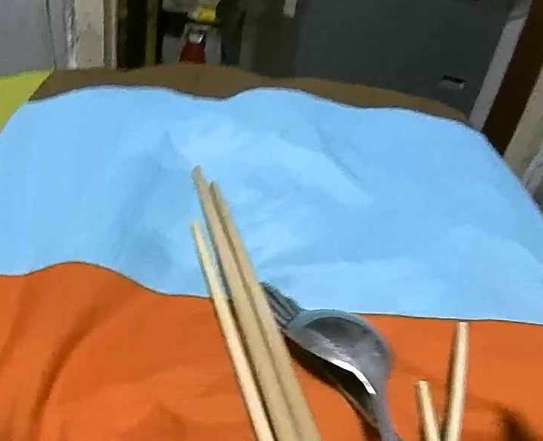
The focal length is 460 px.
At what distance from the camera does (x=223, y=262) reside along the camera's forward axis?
0.192 metres

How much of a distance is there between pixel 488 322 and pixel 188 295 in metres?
0.134

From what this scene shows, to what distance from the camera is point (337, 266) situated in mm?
203

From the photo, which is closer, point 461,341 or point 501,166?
point 461,341

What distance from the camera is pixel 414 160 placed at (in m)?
0.276

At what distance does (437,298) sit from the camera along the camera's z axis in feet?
0.648

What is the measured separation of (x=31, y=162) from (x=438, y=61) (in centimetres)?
99.6

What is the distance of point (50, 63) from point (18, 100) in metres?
0.294

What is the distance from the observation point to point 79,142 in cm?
22.8

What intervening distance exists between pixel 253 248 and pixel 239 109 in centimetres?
11.1

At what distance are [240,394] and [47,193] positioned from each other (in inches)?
5.04

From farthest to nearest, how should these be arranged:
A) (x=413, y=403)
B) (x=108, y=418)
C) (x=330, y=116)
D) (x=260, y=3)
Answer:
(x=260, y=3)
(x=330, y=116)
(x=413, y=403)
(x=108, y=418)

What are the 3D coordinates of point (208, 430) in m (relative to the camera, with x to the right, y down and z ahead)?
(-0.020, 0.067, 0.135)

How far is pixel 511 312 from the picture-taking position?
19.6 cm

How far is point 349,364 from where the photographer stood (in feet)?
0.506

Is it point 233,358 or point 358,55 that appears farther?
point 358,55

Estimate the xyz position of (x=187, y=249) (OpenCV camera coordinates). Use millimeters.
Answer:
(-36, 12, 197)

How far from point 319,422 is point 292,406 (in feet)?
0.039

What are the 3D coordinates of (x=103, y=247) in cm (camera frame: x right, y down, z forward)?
(-6.7, 0.9, 17.6)

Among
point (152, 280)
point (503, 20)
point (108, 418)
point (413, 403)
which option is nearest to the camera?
point (108, 418)

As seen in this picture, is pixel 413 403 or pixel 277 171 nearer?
pixel 413 403

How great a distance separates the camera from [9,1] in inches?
17.84

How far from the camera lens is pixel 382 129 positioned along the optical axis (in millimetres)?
298
